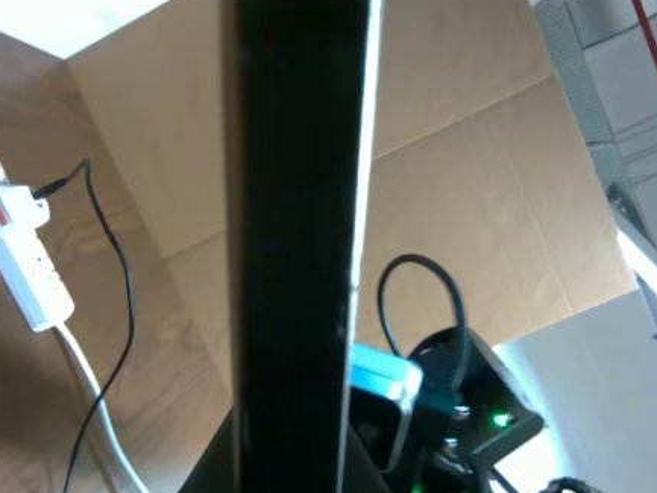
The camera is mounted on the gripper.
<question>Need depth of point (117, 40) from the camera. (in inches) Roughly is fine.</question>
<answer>34</answer>
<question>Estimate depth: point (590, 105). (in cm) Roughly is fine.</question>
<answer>299</answer>
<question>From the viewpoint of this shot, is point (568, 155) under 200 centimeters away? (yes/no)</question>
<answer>yes</answer>
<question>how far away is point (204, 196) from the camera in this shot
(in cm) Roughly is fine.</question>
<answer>91</answer>
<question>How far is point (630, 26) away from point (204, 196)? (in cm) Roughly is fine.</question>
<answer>288</answer>
